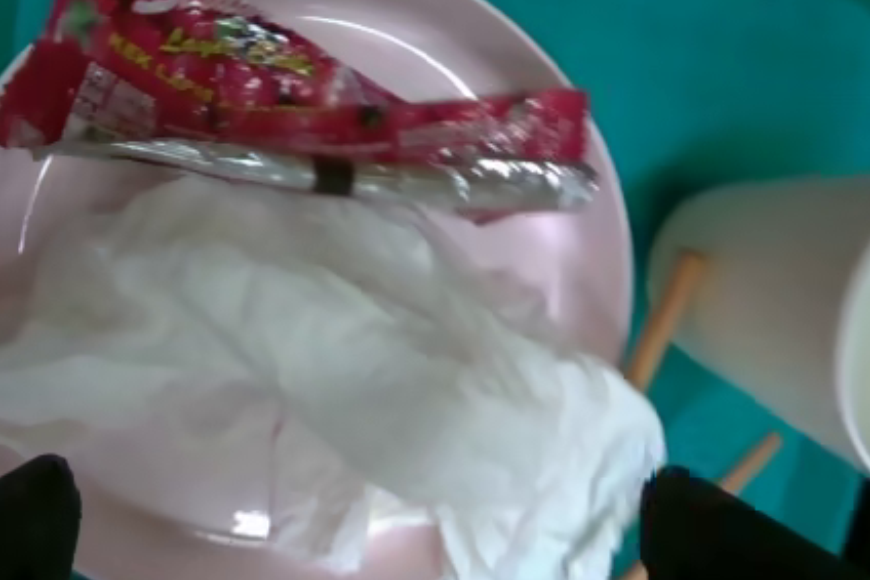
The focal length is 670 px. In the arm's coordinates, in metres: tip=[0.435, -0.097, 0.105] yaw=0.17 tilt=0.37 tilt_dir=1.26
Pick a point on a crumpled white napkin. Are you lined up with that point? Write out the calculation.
Crumpled white napkin: pixel (319, 369)
Spot straight below the gripper: (315, 378)
Offset right in the picture ≈ 0.000 m
Offset up in the picture ≈ 0.002 m
Picture right, in the arm's axes = (cos(yaw), sin(yaw)) = (cos(0.17), sin(0.17)) = (0.986, 0.169)
Picture up, in the arm's axes = (-sin(yaw), cos(yaw)) = (-0.169, 0.986)
Move = offset right × picture right + offset up × picture up = 0.000 × (0.986, 0.169) + 0.002 × (-0.169, 0.986) = (0.000, 0.002) m
New position = tip + move = (0.435, -0.097) + (0.000, 0.002) = (0.435, -0.095) m
Distance to move = √(0.000² + 0.002²) = 0.002 m
Lined up (within 0.02 m)? 0.002 < 0.02, so yes
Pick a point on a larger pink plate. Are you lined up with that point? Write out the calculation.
Larger pink plate: pixel (542, 261)
Spot straight below the gripper: (315, 378)
Offset right in the picture ≈ 0.076 m
Offset up in the picture ≈ 0.018 m
Picture right, in the arm's axes = (cos(yaw), sin(yaw)) = (cos(0.17), sin(0.17)) = (0.986, 0.169)
Picture up, in the arm's axes = (-sin(yaw), cos(yaw)) = (-0.169, 0.986)
Move = offset right × picture right + offset up × picture up = 0.076 × (0.986, 0.169) + 0.018 × (-0.169, 0.986) = (0.072, 0.031) m
New position = tip + move = (0.435, -0.097) + (0.072, 0.031) = (0.507, -0.066) m
Distance to move = √(0.072² + 0.031²) = 0.078 m
Lined up (within 0.02 m)? 0.078 ≥ 0.02, so no
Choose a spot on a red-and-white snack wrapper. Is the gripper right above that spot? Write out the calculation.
Red-and-white snack wrapper: pixel (280, 93)
Spot straight below the gripper: (315, 378)
Offset right in the picture ≈ -0.006 m
Offset up in the picture ≈ 0.064 m
Picture right, in the arm's axes = (cos(yaw), sin(yaw)) = (cos(0.17), sin(0.17)) = (0.986, 0.169)
Picture up, in the arm's axes = (-sin(yaw), cos(yaw)) = (-0.169, 0.986)
Move = offset right × picture right + offset up × picture up = -0.006 × (0.986, 0.169) + 0.064 × (-0.169, 0.986) = (-0.017, 0.062) m
New position = tip + move = (0.435, -0.097) + (-0.017, 0.062) = (0.418, -0.035) m
Distance to move = √((-0.017)² + 0.062²) = 0.064 m
Lined up (within 0.02 m)? 0.064 ≥ 0.02, so no
